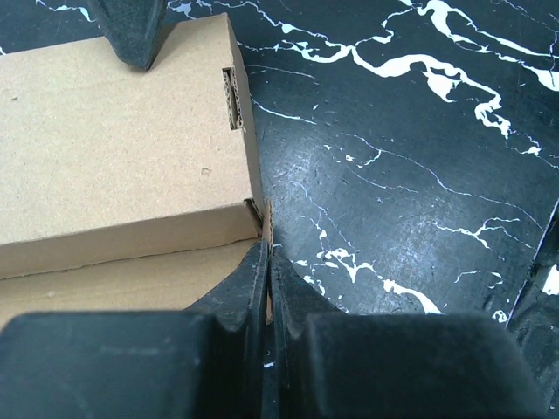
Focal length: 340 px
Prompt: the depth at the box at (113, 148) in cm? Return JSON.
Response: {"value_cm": 14.0}

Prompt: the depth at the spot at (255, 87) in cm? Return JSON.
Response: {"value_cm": 20.1}

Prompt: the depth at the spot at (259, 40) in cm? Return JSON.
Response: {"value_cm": 20.9}

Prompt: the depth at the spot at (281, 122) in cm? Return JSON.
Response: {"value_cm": 19.4}

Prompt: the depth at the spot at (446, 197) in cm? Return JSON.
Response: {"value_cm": 17.7}

